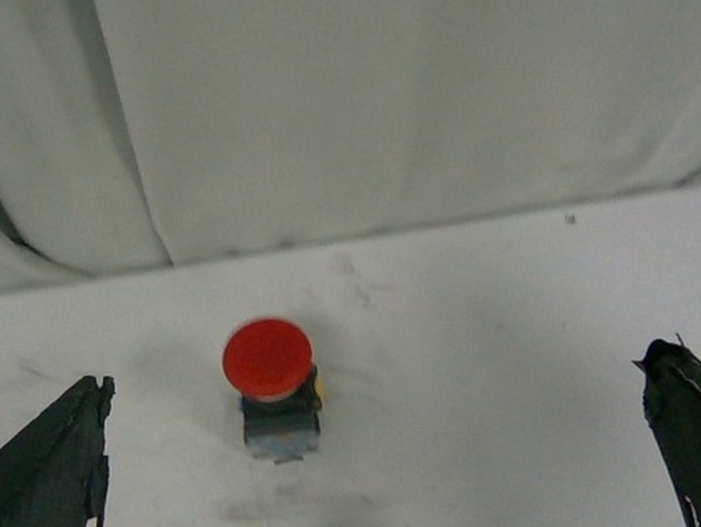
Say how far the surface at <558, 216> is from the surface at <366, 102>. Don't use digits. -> eighteen centimetres
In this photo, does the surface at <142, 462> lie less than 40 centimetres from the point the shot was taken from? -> yes
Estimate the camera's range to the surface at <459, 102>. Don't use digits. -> thirty-one centimetres
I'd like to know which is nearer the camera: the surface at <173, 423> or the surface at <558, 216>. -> the surface at <173, 423>
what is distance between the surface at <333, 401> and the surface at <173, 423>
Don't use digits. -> eight centimetres
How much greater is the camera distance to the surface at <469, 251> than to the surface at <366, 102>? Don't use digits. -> ten centimetres
